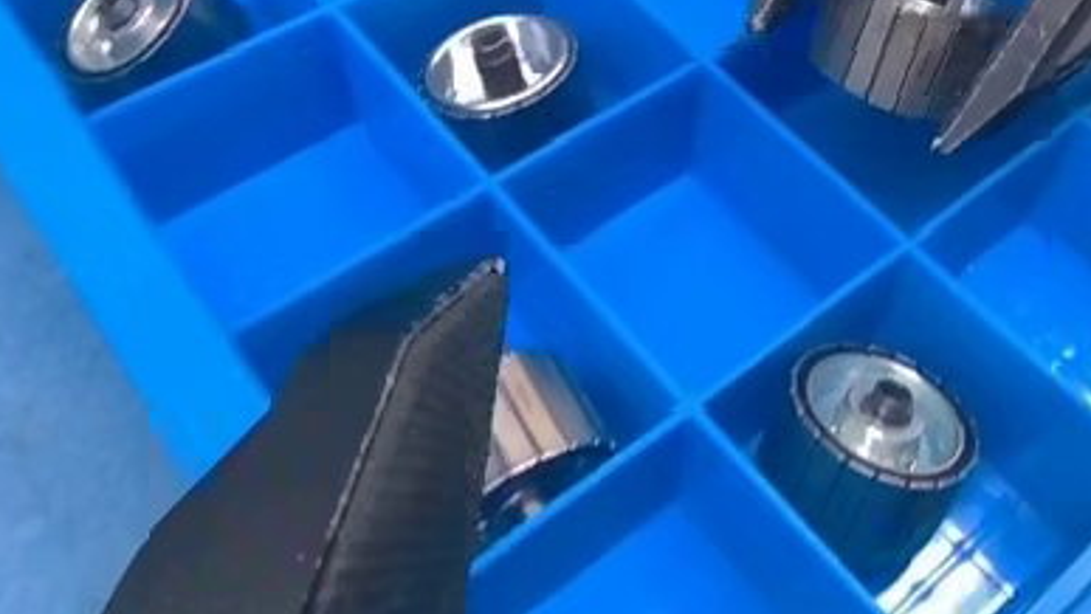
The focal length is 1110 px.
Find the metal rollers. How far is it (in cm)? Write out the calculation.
Location: (497, 63)
Endpoints: (424, 67), (570, 67)
Size in pixels = 570 - 424 = 146 px
True size ≈ 3.2 cm
Distance = focal length * true size / size in pixels = 1110 * 3.2 / 146 = 24.3 cm
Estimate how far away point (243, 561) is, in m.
0.063
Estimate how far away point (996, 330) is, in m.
0.200
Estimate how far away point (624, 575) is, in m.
0.195
